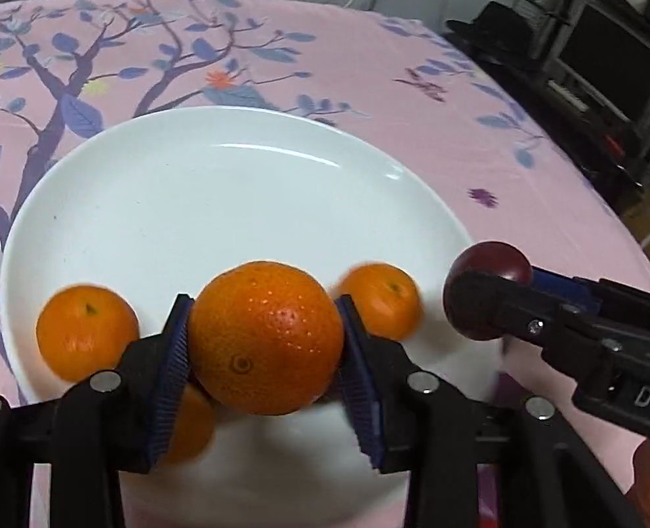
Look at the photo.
Input: which one closer to camera, point x=433, y=86 or the white plate near x=203, y=195? Return JSON.
Output: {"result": "white plate near x=203, y=195"}
Input: Give the depth of point x=245, y=254 relative to the camera. (in centimeters) Round it. Return JSON.
Output: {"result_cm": 22}
Input: Is point x=250, y=117 in excess of 60 centimeters from the lens? Return JSON.
Output: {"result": false}
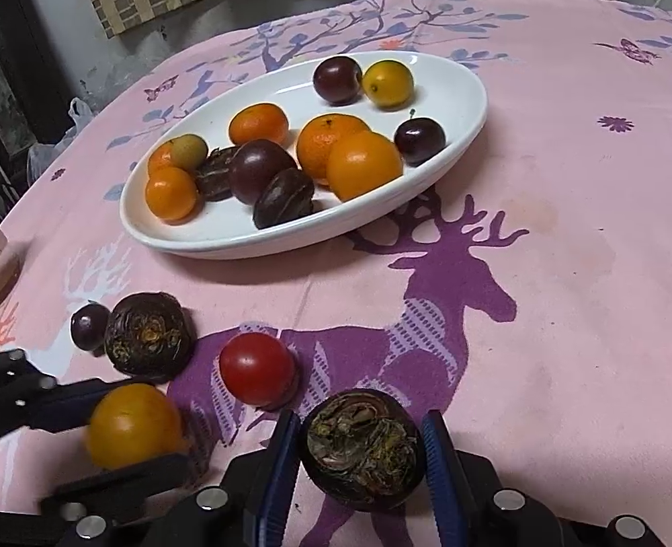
Input: which one closer to camera, the dark rough fruit near x=361, y=449 or point x=51, y=82? Return JSON.
Output: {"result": "dark rough fruit near x=361, y=449"}
Input: Give the depth of point x=518, y=233 relative to the camera. (in centimeters) Round it. Return JSON.
Output: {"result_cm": 19}
Input: Is point x=419, y=254 in excess of 10 centimeters from the lens? Return JSON.
Output: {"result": true}
